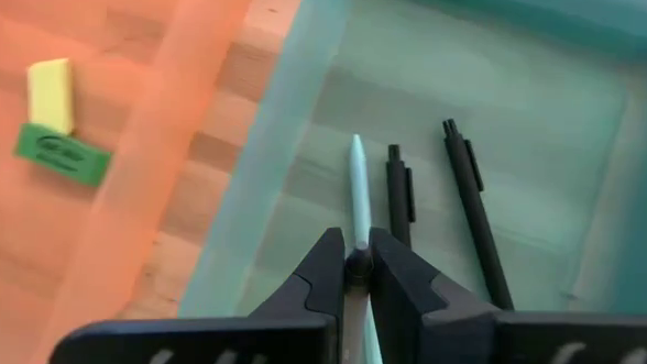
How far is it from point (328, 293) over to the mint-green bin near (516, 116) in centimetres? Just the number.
18.4
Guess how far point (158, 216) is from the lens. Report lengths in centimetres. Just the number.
20.0
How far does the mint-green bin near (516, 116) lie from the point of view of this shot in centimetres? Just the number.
20.2
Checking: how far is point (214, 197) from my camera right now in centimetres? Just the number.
20.4
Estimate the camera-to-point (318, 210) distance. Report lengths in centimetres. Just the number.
20.0
